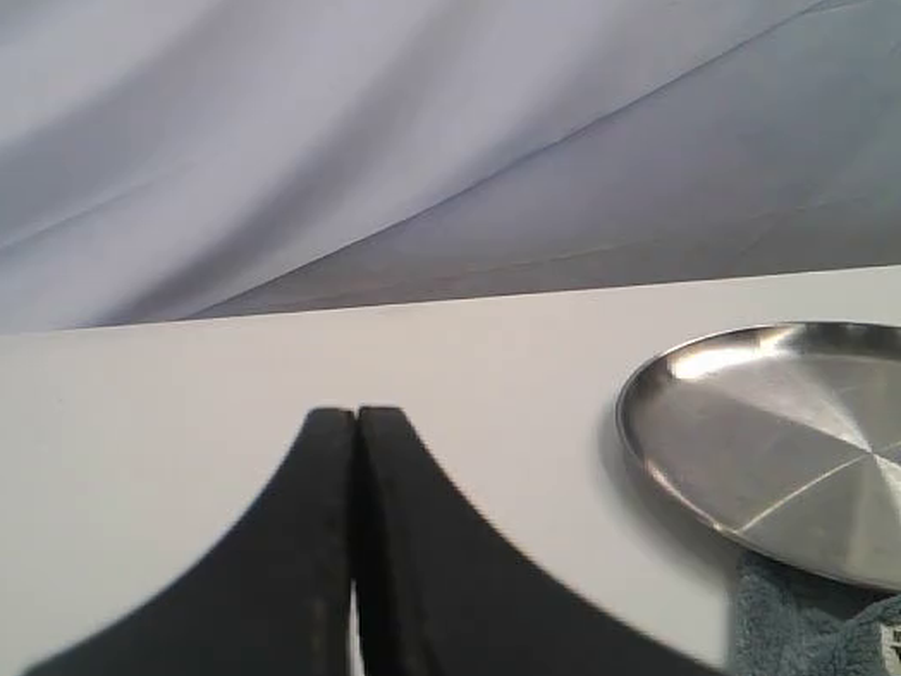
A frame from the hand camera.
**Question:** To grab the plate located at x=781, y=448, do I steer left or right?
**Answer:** right

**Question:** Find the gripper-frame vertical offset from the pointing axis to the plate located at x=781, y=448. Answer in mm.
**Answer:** down 175 millimeters

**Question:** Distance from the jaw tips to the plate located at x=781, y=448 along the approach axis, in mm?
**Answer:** 298 millimeters

